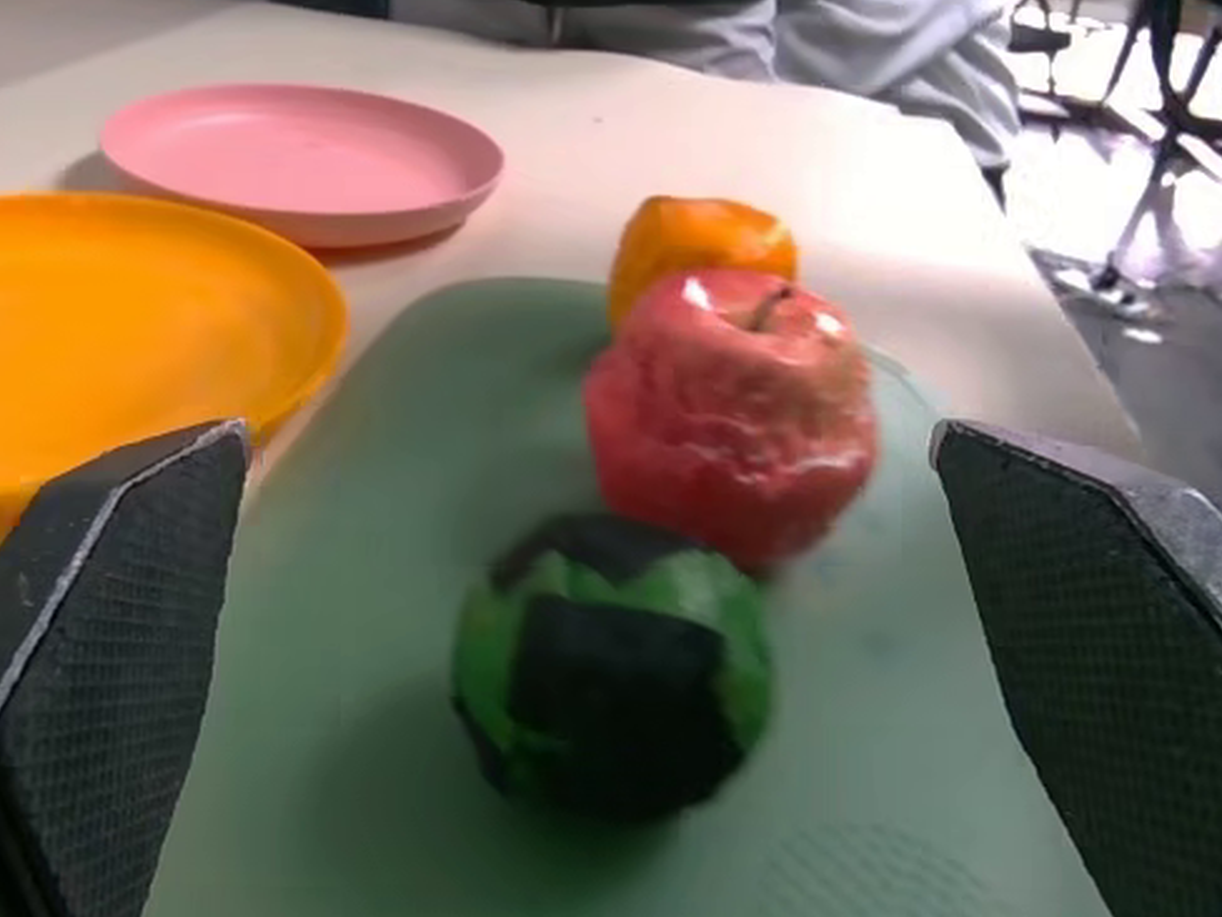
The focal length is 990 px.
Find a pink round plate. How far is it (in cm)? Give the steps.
Position in the image: (326, 166)
Endpoints: (104, 148), (493, 183)
Apparent span = sqrt((493 - 104)^2 + (183 - 148)^2) = 391 px
Physical span ≈ 18.8 cm
Distance from the camera = focal length * physical span / apparent span = 990 * 18.8 / 391 = 47.6 cm
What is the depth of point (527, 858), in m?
0.188
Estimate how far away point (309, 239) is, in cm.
41.8
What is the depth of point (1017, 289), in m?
0.469
